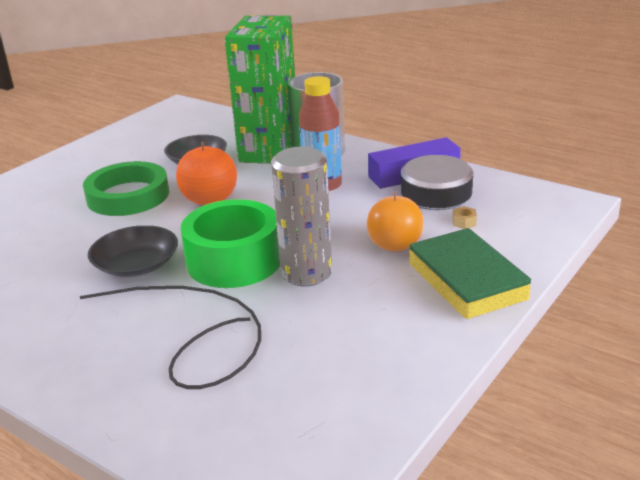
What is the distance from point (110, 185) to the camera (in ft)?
3.39

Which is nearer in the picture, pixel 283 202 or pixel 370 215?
pixel 283 202

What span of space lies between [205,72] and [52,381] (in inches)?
116.18

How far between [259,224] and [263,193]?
0.13m

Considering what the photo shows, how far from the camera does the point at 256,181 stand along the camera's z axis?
3.381 feet

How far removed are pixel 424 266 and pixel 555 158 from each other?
76.75 inches

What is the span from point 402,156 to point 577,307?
109.4 cm

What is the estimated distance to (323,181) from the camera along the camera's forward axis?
769 mm

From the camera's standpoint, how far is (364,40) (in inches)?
149.81

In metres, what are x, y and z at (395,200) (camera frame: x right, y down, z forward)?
(0.079, -0.041, 0.849)

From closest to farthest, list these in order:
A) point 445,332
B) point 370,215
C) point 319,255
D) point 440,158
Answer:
point 445,332 → point 319,255 → point 370,215 → point 440,158

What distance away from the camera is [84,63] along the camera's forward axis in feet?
12.20

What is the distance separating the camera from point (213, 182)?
0.94 metres

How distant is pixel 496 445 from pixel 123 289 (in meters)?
0.97

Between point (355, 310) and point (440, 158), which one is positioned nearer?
point (355, 310)

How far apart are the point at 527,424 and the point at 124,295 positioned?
1.04 m

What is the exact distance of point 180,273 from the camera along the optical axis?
2.799 feet

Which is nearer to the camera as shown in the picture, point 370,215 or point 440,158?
point 370,215

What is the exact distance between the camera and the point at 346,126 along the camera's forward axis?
293.5cm

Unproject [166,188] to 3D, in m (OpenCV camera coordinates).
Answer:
(-0.189, -0.064, 1.001)

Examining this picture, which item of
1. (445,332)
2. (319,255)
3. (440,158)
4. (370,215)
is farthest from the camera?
(440,158)

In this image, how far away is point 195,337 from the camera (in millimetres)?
751

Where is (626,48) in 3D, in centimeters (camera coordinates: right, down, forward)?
(133.0, -83.1, 352.0)
